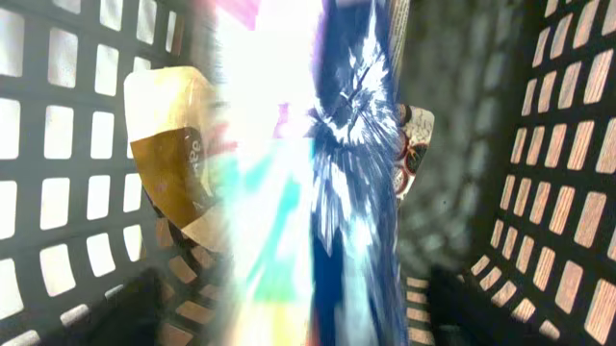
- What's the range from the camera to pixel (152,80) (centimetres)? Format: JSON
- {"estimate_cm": 20.4}
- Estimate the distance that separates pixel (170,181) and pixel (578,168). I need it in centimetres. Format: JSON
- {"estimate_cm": 25.0}
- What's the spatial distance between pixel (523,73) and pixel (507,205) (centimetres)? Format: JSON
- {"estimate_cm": 10.8}
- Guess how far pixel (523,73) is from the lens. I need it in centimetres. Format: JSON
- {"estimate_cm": 25.1}
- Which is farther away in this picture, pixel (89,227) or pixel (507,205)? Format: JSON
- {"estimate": "pixel (507,205)"}
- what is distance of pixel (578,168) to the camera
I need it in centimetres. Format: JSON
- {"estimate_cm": 16.7}
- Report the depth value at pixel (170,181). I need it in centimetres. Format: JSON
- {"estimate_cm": 22.1}
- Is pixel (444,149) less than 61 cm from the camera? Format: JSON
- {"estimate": true}
